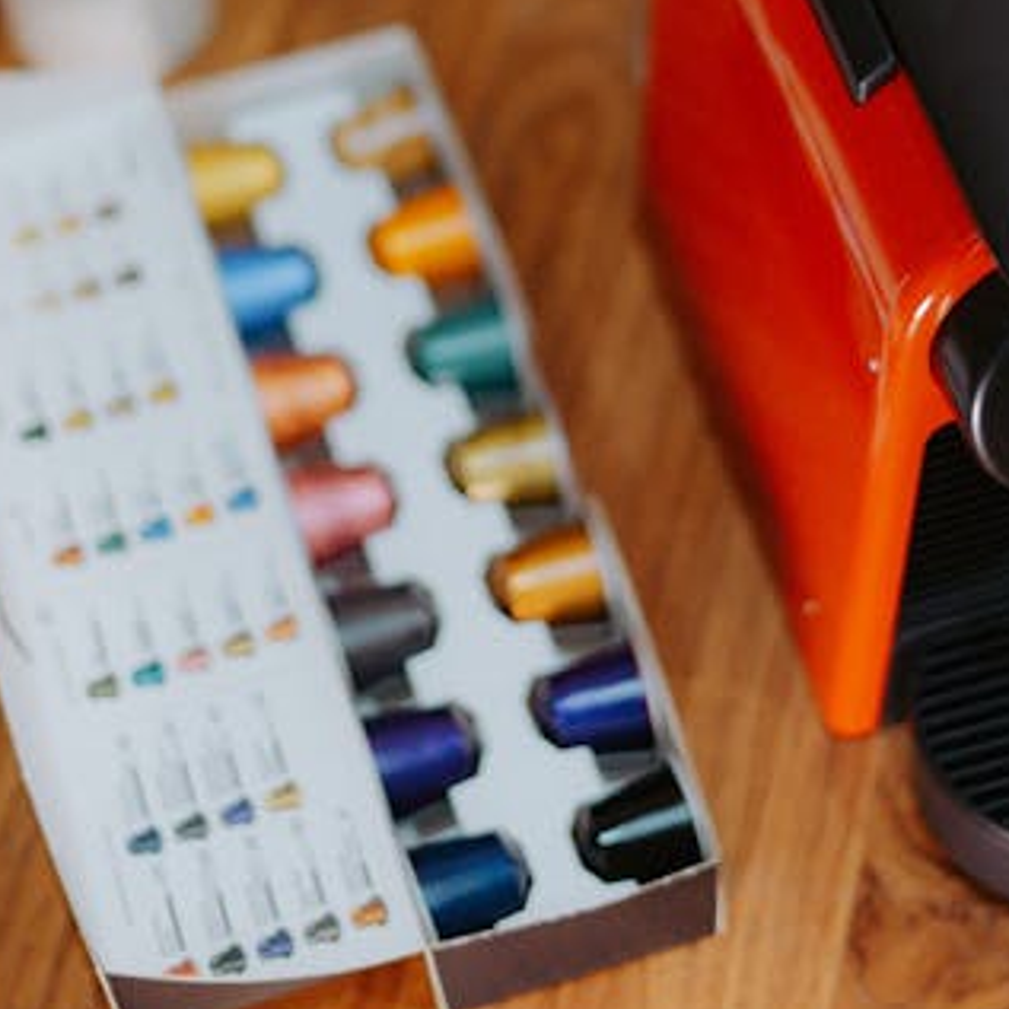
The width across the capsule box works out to 7in.
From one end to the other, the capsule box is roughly 11in.
